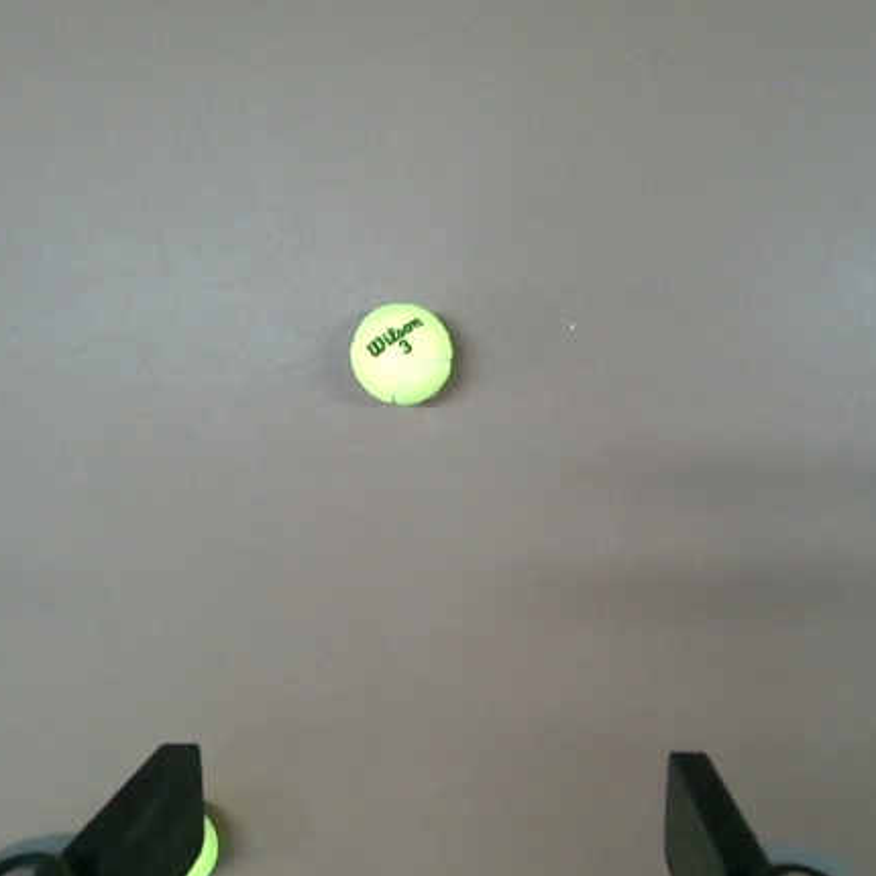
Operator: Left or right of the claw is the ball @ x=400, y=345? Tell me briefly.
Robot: The answer is left.
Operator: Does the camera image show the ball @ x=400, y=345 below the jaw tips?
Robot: No.
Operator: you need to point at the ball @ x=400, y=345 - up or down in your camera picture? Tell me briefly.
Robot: Up in the wrist-cam view.
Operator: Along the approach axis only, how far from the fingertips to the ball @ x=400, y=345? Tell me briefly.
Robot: Approximately 14.4 in.
